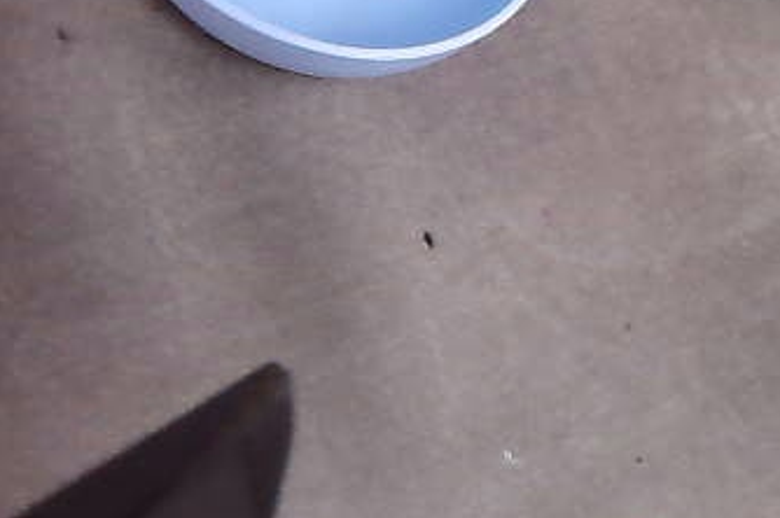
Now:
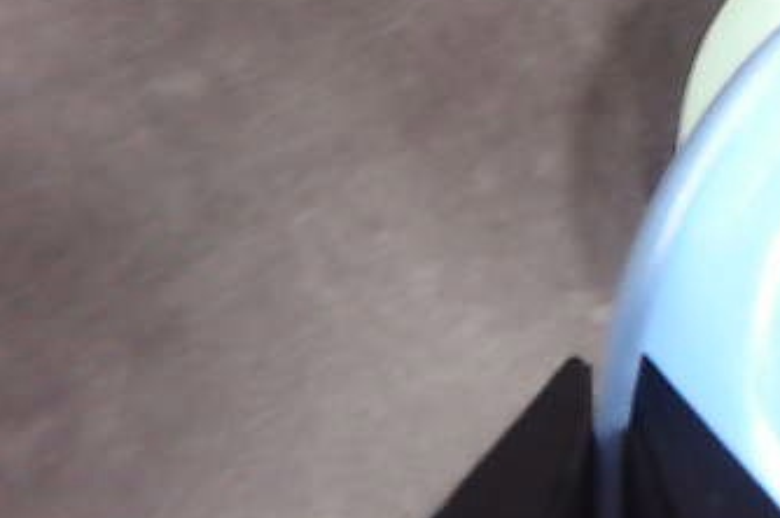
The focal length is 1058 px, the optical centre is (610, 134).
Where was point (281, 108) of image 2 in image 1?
out of view
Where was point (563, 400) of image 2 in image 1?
on the gripper
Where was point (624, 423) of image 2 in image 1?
on the gripper
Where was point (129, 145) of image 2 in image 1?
out of view
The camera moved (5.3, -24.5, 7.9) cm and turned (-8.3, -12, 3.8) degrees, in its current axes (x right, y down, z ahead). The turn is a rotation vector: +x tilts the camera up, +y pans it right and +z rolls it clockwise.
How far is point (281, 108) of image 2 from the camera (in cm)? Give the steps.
Match in image 1: out of view, so can't triangulate
Estimated depth ≈ 32.2 cm
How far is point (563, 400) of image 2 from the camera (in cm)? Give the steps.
Match in image 1: it moves with the camera, so can't triangulate
Estimated depth ≈ 10.9 cm
